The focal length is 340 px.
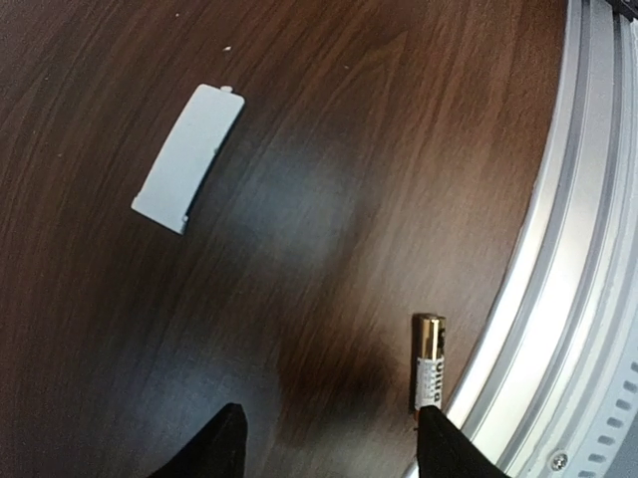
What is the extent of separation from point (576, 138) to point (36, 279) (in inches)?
11.12

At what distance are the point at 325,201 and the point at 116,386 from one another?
12.5 cm

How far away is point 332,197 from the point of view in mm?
128

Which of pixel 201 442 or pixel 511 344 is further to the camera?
pixel 511 344

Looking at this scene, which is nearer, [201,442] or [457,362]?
[201,442]

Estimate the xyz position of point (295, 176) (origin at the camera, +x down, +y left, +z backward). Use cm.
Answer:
(-2.8, 1.2, -12.9)

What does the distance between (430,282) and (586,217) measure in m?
0.090

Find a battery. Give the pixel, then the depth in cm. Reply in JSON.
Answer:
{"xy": [428, 373], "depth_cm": 12.2}

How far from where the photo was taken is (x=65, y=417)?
0.121 metres

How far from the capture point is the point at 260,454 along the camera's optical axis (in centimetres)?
12.2

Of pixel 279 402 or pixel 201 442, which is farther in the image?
pixel 279 402

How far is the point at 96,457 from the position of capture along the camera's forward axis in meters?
0.120

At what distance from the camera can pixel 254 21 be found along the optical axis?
13.3cm

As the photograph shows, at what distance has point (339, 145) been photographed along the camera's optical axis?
0.130m

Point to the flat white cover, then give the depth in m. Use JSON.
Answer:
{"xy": [189, 157], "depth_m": 0.126}

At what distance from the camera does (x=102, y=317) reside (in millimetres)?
124

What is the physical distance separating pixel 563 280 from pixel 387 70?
0.407 ft

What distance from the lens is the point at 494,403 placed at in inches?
4.87

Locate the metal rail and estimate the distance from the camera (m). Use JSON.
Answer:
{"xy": [587, 249], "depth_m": 0.128}

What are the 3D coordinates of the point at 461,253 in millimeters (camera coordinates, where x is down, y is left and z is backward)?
(2, -54, -128)
